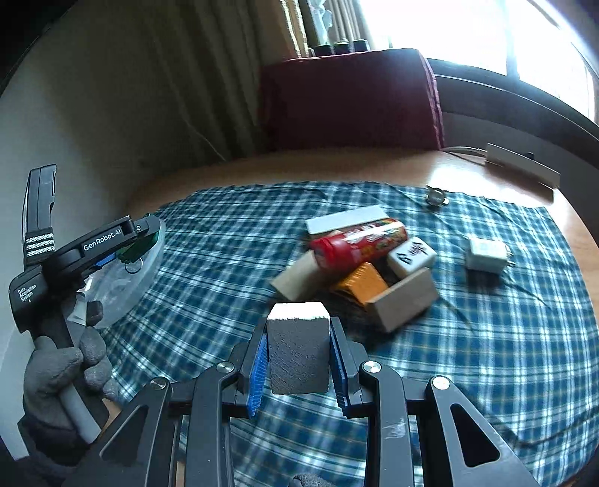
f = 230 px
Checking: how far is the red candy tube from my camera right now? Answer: 187mm.
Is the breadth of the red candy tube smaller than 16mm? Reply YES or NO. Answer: NO.
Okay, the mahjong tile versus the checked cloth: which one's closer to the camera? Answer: The checked cloth.
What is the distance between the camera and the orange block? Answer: 175mm.
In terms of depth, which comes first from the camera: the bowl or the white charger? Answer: The white charger.
